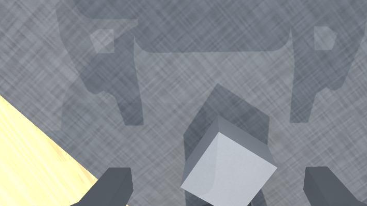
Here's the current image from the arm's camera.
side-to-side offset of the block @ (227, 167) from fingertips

right: 0.4 centimeters

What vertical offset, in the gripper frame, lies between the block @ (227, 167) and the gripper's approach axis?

up: 0.2 centimeters

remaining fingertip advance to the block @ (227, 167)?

0.7 centimeters

